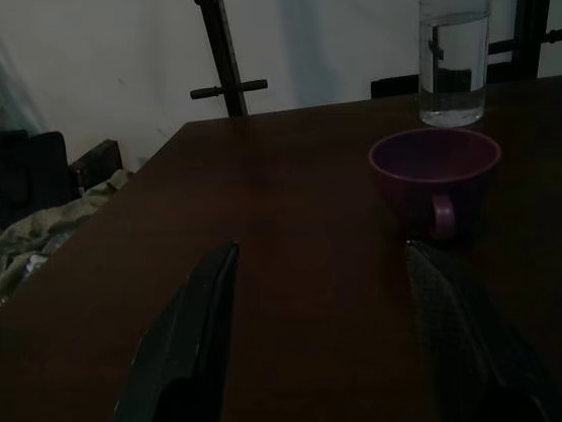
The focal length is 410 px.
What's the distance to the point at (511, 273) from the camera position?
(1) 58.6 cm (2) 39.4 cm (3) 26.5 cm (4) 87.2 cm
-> 3
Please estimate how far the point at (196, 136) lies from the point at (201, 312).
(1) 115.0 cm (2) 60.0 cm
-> 2
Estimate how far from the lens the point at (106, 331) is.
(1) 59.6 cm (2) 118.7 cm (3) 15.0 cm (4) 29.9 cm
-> 4
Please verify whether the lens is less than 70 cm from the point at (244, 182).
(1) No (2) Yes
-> 2
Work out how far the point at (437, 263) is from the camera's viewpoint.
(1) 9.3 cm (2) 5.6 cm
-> 1
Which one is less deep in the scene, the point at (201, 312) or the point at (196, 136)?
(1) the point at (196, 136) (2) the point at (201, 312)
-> 2
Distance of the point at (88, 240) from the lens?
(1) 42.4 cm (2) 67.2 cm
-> 1
